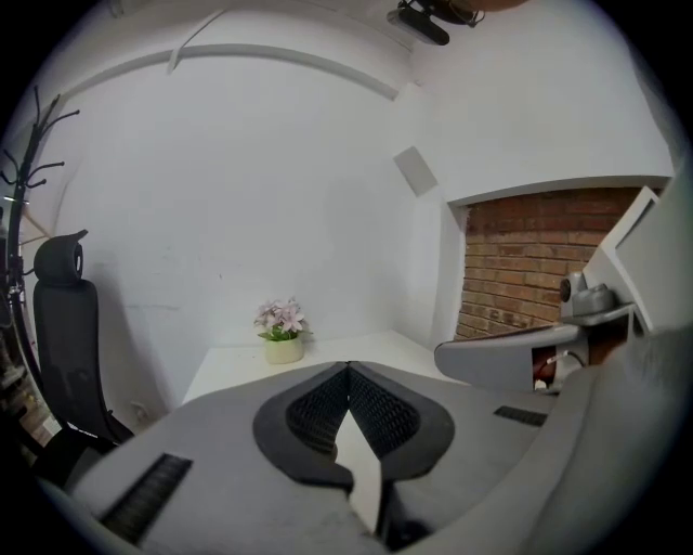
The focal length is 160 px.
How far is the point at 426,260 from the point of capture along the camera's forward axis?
0.78 metres

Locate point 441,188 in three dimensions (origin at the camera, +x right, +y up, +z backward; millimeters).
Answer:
(463, 451, -688)

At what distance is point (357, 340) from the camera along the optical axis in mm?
688

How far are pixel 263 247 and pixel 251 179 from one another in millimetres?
265

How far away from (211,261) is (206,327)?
24.2cm

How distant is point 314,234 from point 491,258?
2.737 ft

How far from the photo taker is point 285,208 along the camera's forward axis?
0.56 metres

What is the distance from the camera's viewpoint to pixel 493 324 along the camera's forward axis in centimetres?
61.2

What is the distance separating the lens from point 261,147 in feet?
1.61

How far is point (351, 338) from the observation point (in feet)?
2.32

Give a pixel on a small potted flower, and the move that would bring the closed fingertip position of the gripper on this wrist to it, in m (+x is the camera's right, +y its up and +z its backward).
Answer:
(283, 331), offset (-0.200, -0.103, -0.342)

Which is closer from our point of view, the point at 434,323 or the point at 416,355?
the point at 416,355

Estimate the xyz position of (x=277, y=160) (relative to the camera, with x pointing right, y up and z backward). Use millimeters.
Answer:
(-274, 458, -527)

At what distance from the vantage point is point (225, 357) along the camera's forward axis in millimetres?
445

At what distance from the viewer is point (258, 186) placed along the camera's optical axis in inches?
20.13

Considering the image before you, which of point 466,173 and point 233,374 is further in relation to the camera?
point 466,173

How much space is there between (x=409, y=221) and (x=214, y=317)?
0.98 metres
